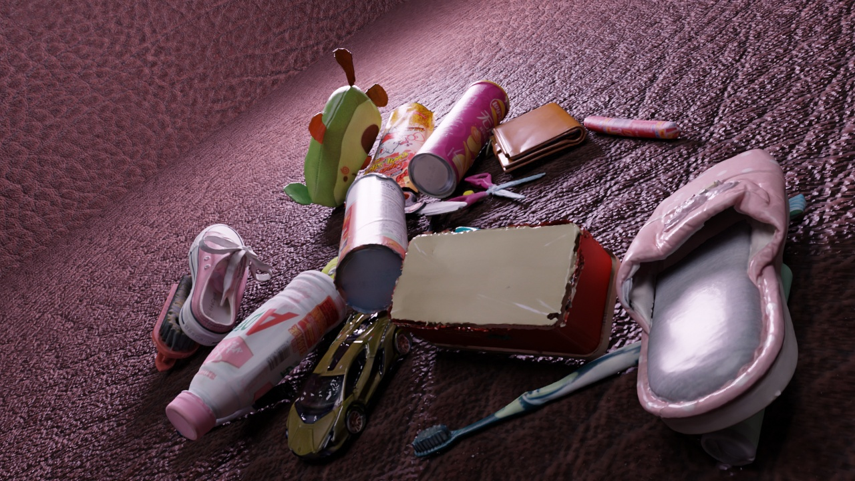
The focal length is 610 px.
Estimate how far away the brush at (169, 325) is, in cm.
80.6
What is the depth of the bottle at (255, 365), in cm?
58.6
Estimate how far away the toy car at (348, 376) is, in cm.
52.8
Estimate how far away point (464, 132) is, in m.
0.815
